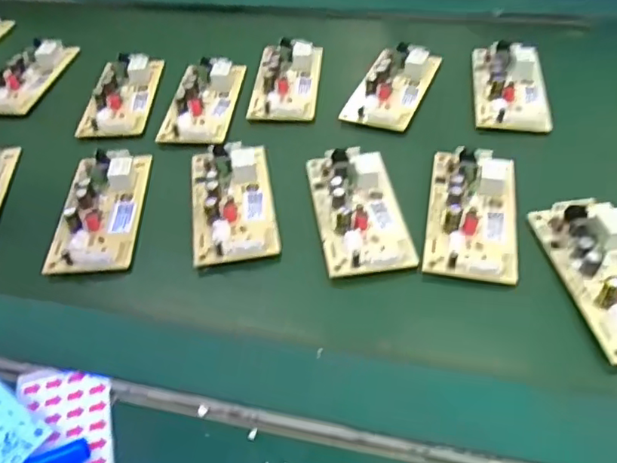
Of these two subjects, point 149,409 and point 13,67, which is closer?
point 149,409

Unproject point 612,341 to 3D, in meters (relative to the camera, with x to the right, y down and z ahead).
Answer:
(0.161, 0.058, 0.303)

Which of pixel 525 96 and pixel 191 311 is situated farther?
pixel 525 96

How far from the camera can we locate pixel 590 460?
27.2 centimetres

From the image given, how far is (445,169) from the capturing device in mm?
410

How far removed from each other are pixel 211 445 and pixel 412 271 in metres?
0.157

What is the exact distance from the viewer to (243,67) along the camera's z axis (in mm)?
523

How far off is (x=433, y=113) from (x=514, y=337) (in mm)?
210

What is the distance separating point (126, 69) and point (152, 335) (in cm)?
28.0

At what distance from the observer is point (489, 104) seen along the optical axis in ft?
1.492

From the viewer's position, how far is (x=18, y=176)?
445 millimetres

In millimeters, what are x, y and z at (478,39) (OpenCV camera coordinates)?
(160, -180, 536)

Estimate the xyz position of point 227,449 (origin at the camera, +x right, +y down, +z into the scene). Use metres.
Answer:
(-0.040, 0.108, 0.282)

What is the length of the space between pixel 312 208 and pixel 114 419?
0.597 ft

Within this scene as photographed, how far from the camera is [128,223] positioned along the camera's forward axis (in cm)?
39.9

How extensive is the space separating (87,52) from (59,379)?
0.379 meters

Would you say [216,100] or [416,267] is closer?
[416,267]

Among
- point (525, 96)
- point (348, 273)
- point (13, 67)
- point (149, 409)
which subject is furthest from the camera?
point (13, 67)

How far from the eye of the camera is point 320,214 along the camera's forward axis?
0.388 m

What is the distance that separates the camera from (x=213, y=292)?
0.365m

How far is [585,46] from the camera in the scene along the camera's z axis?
0.518 metres

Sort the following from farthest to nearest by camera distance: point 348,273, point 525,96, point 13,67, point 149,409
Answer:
point 13,67 > point 525,96 > point 348,273 > point 149,409

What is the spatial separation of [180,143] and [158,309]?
15.2cm
